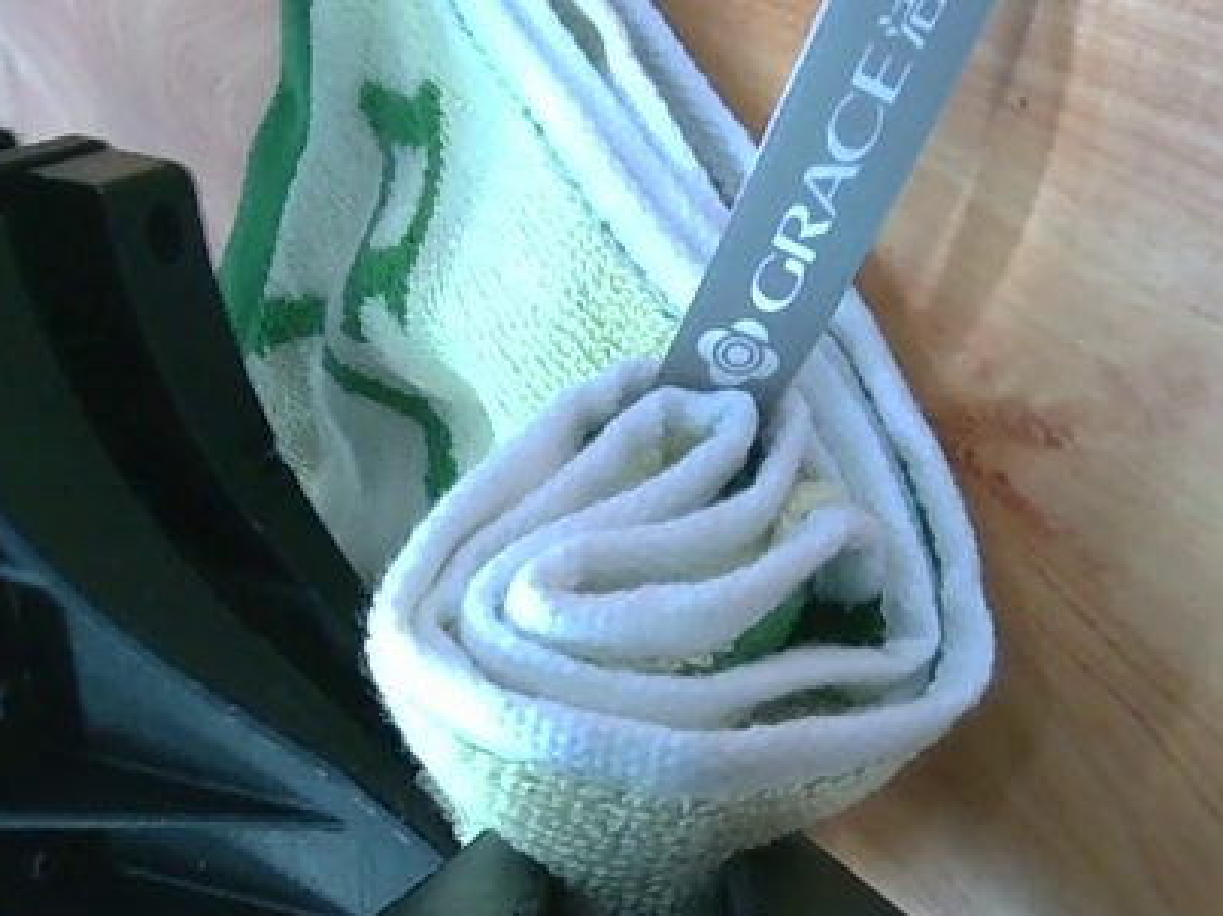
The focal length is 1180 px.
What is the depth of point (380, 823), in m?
0.155
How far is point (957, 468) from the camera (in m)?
0.117
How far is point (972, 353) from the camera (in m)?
0.112
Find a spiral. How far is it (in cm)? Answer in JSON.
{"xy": [672, 632], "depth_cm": 10.1}
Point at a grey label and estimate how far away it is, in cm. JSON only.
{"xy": [839, 131], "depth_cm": 10.1}
